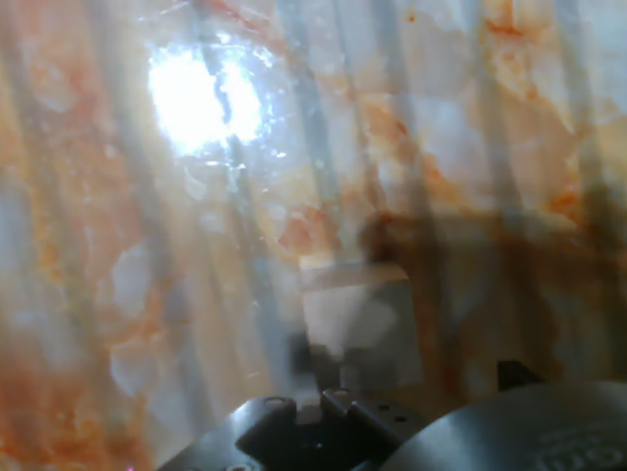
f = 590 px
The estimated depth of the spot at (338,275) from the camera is 29 cm.
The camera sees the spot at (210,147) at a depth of 30 cm.
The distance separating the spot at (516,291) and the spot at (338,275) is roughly 10 cm.
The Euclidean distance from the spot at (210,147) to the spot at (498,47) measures 15 cm.
